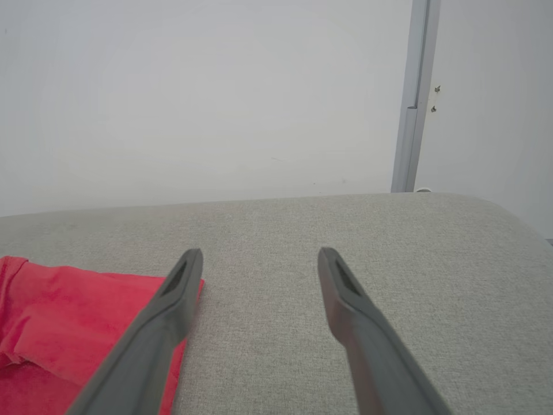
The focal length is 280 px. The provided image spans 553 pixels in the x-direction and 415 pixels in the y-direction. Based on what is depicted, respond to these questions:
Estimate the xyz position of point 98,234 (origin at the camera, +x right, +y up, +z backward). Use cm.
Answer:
(-27.4, -4.2, -41.5)

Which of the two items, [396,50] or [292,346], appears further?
[396,50]

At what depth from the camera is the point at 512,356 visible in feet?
0.74

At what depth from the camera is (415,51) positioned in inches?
21.43

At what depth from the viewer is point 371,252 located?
0.34 metres

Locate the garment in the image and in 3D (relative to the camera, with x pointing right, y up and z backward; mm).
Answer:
(40, 323), at (-181, -89, -200)

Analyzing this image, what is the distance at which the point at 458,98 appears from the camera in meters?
0.60

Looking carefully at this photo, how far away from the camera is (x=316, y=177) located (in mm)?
657

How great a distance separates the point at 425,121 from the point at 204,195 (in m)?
0.52

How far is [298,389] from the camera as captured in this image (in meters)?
0.21

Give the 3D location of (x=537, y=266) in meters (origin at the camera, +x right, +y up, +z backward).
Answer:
(0.273, -0.062, -0.313)

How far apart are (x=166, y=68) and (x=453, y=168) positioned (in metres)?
0.65

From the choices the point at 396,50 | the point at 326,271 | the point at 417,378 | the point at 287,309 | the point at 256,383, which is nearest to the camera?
the point at 417,378

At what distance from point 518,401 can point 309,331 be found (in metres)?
0.15

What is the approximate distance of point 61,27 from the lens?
0.51 metres

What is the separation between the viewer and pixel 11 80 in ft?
1.80

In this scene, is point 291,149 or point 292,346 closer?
point 292,346

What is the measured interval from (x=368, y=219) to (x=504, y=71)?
1.479ft
